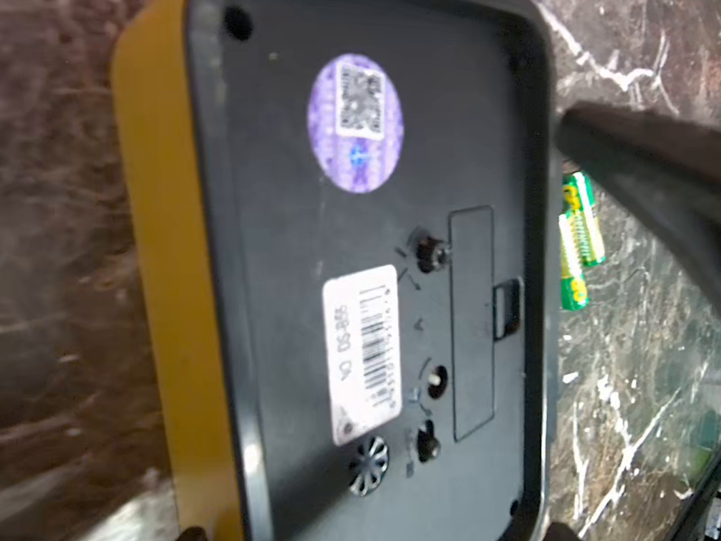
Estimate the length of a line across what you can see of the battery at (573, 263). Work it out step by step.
Actual size ≈ 4.2 cm
Opposite edges: (571, 211), (575, 309)
Apparent size = √((575 - 571)² + (309 - 211)²) = 98 px
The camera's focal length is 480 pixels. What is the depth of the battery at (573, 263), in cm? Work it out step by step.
Distance from the camera = focal length · actual size / apparent size = 480 · 4.2 / 98 = 20.6 cm
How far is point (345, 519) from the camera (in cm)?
9.8
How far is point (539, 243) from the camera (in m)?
0.134
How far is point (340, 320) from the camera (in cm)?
9.2
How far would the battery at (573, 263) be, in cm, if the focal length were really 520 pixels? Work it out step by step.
Distance from the camera = focal length · actual size / apparent size = 520 · 4.2 / 98 = 22.3 cm
